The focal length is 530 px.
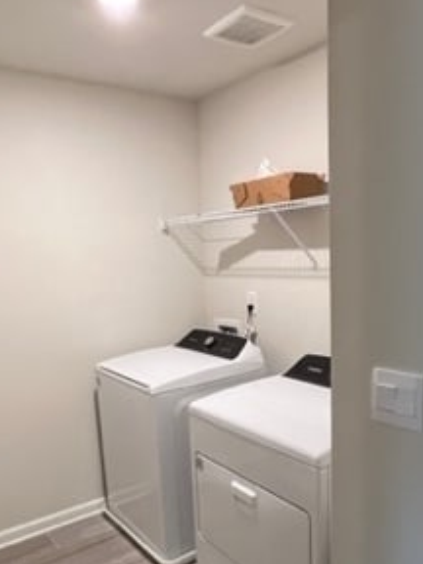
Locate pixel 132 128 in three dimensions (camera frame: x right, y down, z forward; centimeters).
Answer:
(-43, -82, 301)

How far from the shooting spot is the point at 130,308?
3.04 meters

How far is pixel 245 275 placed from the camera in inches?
114

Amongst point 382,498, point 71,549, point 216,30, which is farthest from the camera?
point 71,549

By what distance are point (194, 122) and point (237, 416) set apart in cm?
200

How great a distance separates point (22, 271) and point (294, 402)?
1.56 m

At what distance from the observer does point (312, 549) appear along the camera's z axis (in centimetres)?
147

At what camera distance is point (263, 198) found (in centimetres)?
240

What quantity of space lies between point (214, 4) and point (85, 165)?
45.1 inches

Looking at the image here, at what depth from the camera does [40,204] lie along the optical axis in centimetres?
274

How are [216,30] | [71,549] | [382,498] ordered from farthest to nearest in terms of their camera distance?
[71,549]
[216,30]
[382,498]

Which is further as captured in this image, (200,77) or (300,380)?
(200,77)

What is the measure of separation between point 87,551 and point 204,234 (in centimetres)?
185

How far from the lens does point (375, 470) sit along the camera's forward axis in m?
1.15

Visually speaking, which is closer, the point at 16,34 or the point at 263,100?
the point at 16,34

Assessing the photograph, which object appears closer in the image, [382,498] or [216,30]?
[382,498]

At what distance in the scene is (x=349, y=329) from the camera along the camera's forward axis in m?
1.20

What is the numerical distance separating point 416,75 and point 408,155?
14 centimetres

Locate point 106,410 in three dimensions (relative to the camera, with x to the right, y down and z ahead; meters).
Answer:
(-0.55, 0.70, 2.75)

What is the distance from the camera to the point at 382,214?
43.6 inches

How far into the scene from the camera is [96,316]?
9.61 ft

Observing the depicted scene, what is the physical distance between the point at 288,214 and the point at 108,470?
1.68m

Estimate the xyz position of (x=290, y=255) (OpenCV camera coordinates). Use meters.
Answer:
(0.39, -0.11, 2.58)
